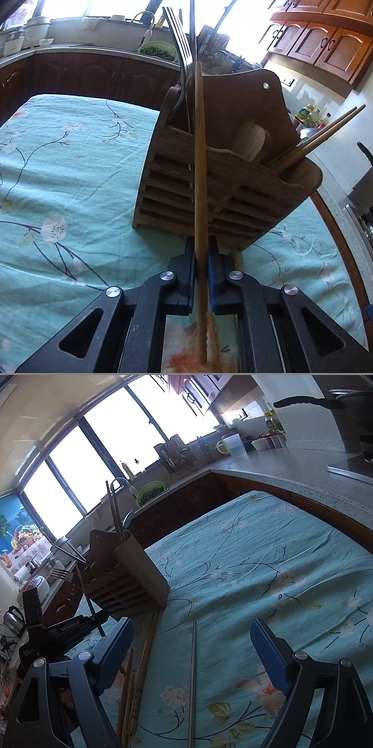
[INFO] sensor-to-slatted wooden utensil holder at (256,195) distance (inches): 5.8
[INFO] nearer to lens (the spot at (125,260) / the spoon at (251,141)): spoon at (251,141)
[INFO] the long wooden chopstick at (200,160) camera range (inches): 4.1
